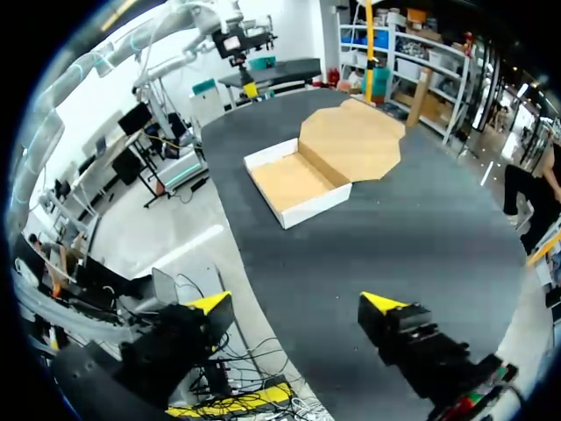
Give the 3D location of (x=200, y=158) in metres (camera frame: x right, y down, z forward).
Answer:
(-0.911, -0.653, 1.552)

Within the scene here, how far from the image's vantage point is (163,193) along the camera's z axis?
159.5 centimetres

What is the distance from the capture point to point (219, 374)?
64.8 cm

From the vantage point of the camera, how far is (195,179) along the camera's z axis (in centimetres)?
166.9

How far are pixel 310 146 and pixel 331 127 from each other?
2.69 inches

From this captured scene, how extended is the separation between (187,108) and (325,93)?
266.7 cm

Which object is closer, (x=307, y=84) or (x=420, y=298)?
(x=420, y=298)

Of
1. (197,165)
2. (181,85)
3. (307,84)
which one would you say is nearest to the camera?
(307,84)

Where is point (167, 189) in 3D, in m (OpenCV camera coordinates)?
(-1.249, -0.350, 1.499)

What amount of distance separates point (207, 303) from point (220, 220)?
4.432 feet

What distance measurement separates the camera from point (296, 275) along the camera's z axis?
11.03 inches

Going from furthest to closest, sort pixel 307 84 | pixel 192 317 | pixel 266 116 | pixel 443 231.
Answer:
pixel 307 84, pixel 266 116, pixel 443 231, pixel 192 317

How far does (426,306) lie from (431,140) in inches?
22.57

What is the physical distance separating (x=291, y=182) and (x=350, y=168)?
12.8cm

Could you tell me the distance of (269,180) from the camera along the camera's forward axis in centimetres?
39.9

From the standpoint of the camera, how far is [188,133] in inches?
61.01

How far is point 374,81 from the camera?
185.9 cm

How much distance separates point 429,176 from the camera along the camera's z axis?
37.1 centimetres

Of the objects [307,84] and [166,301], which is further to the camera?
[307,84]

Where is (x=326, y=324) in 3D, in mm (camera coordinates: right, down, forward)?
(48, 142, 235)

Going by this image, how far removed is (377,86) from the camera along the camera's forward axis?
194.6 cm

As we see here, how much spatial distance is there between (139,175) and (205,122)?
149.4 cm

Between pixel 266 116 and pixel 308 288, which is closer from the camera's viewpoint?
pixel 308 288
